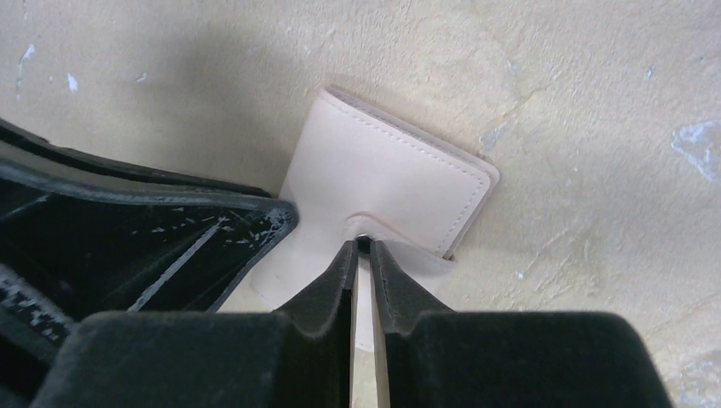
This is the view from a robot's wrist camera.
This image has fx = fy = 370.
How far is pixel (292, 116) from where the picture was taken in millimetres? 156
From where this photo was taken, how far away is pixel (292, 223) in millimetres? 156
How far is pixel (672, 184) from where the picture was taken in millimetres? 140
